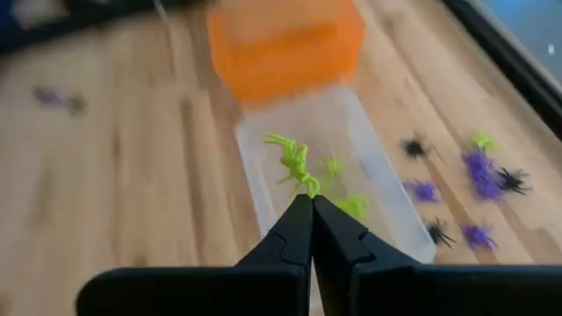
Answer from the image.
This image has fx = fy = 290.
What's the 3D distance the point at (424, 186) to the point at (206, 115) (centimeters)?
28.3cm
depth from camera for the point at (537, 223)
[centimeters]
26.8cm
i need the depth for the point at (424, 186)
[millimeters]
299mm
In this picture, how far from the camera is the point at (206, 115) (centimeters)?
38.7cm
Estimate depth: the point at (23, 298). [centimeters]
31.1cm
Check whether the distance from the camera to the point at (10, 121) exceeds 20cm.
yes
